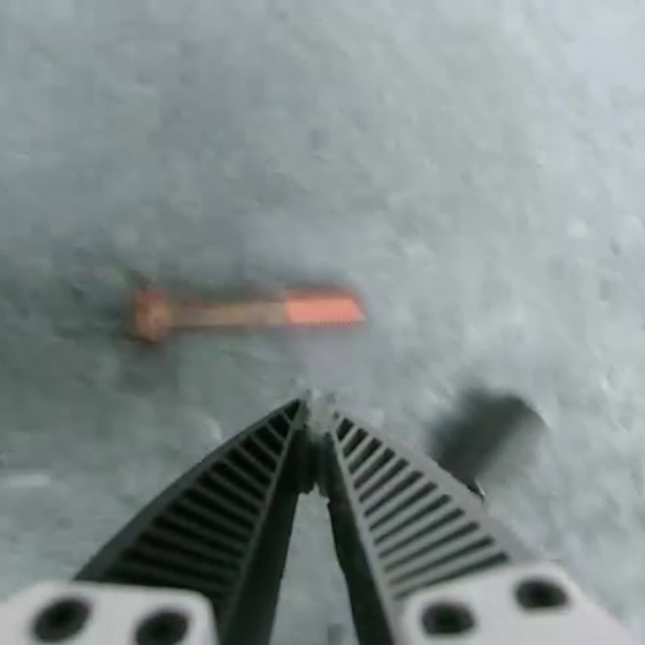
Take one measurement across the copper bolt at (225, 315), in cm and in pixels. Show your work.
Real span ~ 7.2 cm
Endpoints: (132, 315), (363, 317)
Apparent span = sqrt((363 - 132)**2 + (317 - 315)**2) = 231 px
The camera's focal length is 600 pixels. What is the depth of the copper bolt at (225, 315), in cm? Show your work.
Depth = focal length * real span / apparent span = 600 * 7.2 / 231 = 18.7 cm
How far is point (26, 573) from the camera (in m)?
0.158
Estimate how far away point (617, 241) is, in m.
0.245
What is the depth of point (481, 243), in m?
0.227
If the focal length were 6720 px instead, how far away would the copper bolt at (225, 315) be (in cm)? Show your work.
Depth = focal length * real span / apparent span = 6720 * 7.2 / 231 = 209.5 cm
